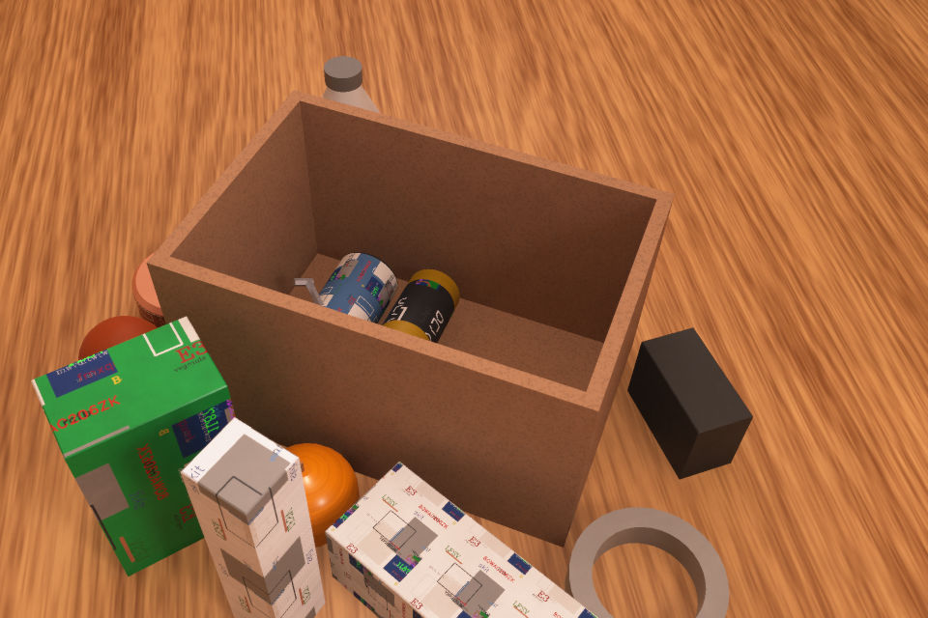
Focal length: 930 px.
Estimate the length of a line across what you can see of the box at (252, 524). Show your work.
Real size ≈ 6.3 cm
Endpoints: (206, 542), (307, 505)
Size in pixels = √((307 − 206)² + (542 − 505)²) = 108 px
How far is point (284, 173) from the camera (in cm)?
72.4
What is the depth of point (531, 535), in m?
0.666
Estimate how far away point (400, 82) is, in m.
1.013
